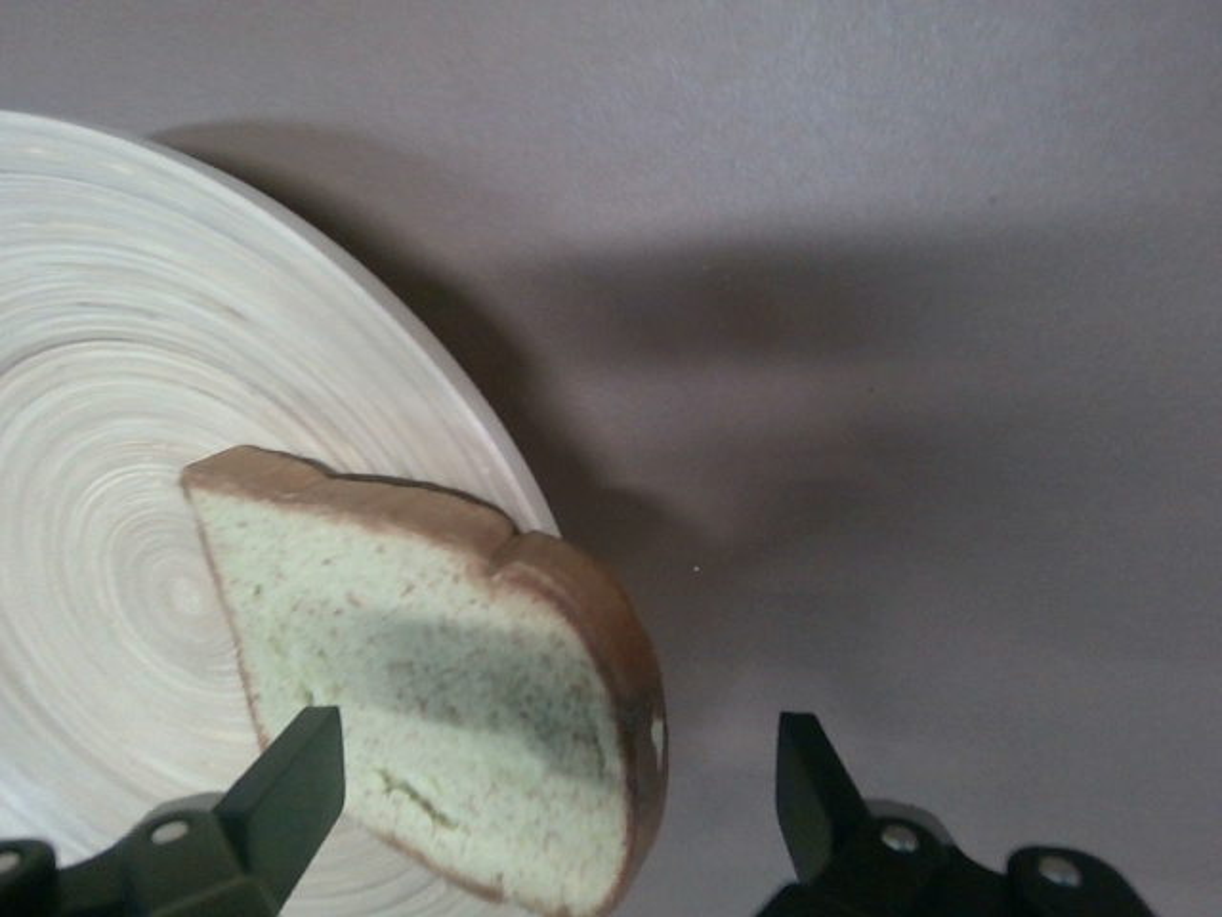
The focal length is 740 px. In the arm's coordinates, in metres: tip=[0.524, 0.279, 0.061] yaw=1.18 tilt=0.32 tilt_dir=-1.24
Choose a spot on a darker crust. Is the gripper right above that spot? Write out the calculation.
Darker crust: pixel (537, 562)
Going straight down, the gripper lands at: (567, 730)
Error right in the picture ~ -0.008 m
Error up in the picture ~ 0.038 m
Picture right, in the arm's axes = (cos(yaw), sin(yaw)) = (cos(1.18), sin(1.18)) = (0.381, 0.925)
Picture up, in the arm's axes = (-sin(yaw), cos(yaw)) = (-0.925, 0.381)
Move = error right * picture right + error up * picture up = -0.008 * (0.381, 0.925) + 0.038 * (-0.925, 0.381) = (-0.038, 0.007) m
New position = tip + move = (0.524, 0.279) + (-0.038, 0.007) = (0.486, 0.286) m
Distance to move = sqrt((-0.038)**2 + 0.007**2) = 0.039 m
Lined up (within 0.02 m)? 0.039 >= 0.02, so no
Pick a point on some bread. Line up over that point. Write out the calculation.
Bread: pixel (485, 663)
Going straight down, the gripper lands at: (567, 730)
Error right in the picture ~ -0.020 m
Error up in the picture ~ 0.012 m
Picture right, in the arm's axes = (cos(yaw), sin(yaw)) = (cos(1.18), sin(1.18)) = (0.381, 0.925)
Picture up, in the arm's axes = (-sin(yaw), cos(yaw)) = (-0.925, 0.381)
Move = error right * picture right + error up * picture up = -0.020 * (0.381, 0.925) + 0.012 * (-0.925, 0.381) = (-0.019, -0.014) m
New position = tip + move = (0.524, 0.279) + (-0.019, -0.014) = (0.505, 0.265) m
Distance to move = sqrt((-0.019)**2 + (-0.014)**2) = 0.024 m
Lined up to begin with (within 0.02 m)? 0.024 >= 0.02, so no
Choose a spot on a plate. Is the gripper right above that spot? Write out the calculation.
Plate: pixel (184, 323)
Going straight down, the gripper lands at: (567, 730)
Error right in the picture ~ -0.121 m
Error up in the picture ~ 0.082 m
Picture right, in the arm's axes = (cos(yaw), sin(yaw)) = (cos(1.18), sin(1.18)) = (0.381, 0.925)
Picture up, in the arm's axes = (-sin(yaw), cos(yaw)) = (-0.925, 0.381)
Move = error right * picture right + error up * picture up = -0.121 * (0.381, 0.925) + 0.082 * (-0.925, 0.381) = (-0.122, -0.081) m
New position = tip + move = (0.524, 0.279) + (-0.122, -0.081) = (0.402, 0.198) m
Distance to move = sqrt((-0.122)**2 + (-0.081)**2) = 0.146 m
Lined up (within 0.02 m)? 0.146 >= 0.02, so no
